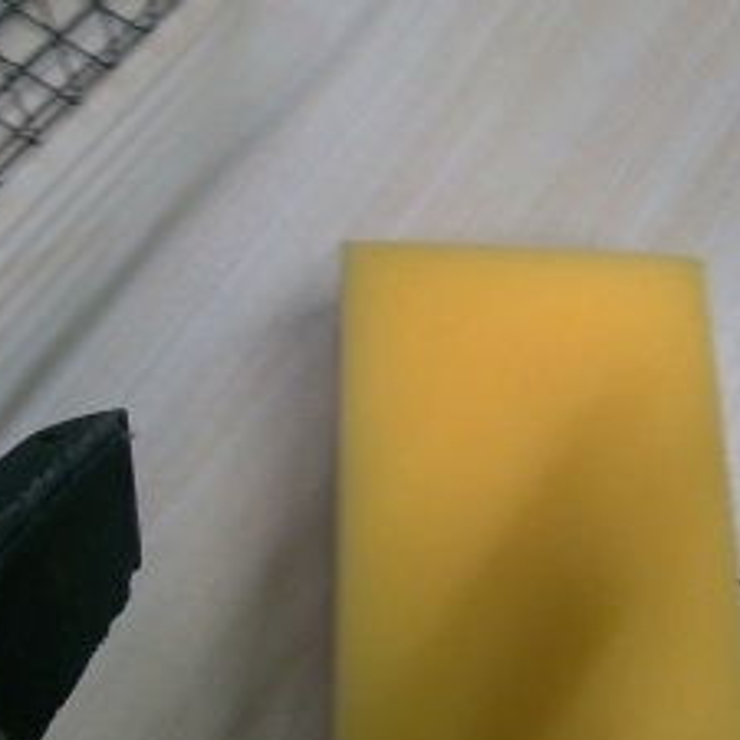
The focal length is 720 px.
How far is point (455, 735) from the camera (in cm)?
10.8
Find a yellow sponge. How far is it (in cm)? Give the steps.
Pixel: (541, 656)
Edge pixels: (340, 516), (728, 516)
Apparent span = 728 - 340 = 388 px
Actual span ~ 6.6 cm
Depth = focal length * actual span / apparent span = 720 * 6.6 / 388 = 12.2 cm
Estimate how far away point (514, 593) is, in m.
0.115
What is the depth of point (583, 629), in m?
0.114
